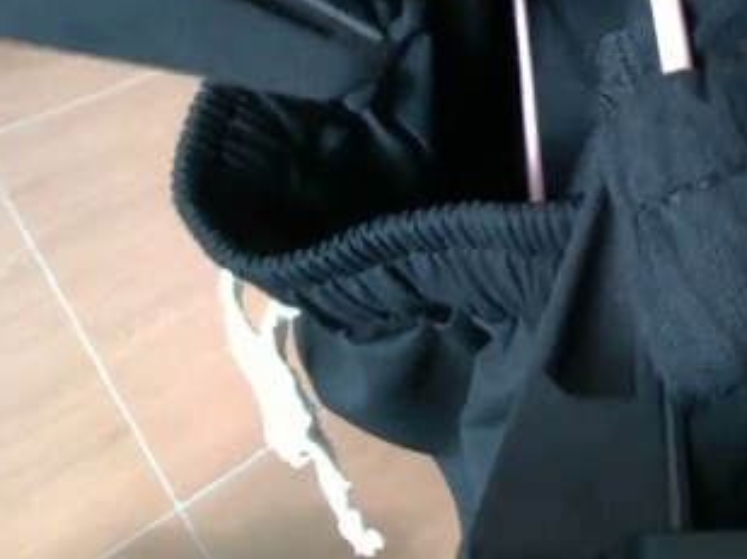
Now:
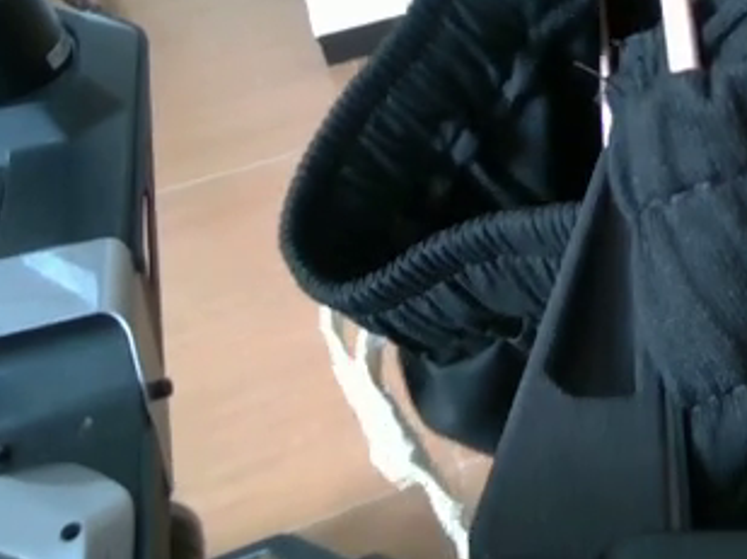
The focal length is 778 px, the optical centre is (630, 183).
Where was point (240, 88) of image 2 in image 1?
out of view
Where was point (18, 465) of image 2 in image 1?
out of view
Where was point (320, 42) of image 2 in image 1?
out of view
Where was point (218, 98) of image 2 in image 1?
out of view
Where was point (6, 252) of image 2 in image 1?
out of view
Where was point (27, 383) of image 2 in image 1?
out of view
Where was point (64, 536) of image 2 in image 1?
out of view
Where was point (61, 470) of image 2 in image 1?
out of view
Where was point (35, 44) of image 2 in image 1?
out of view
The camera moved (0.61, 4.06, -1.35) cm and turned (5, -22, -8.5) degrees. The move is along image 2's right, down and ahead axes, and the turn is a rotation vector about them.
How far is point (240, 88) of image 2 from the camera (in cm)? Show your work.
In image 1: out of view, so can't triangulate
Estimated depth ~ 168.2 cm
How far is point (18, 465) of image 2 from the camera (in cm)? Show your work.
In image 1: out of view, so can't triangulate
Estimated depth ~ 36.1 cm
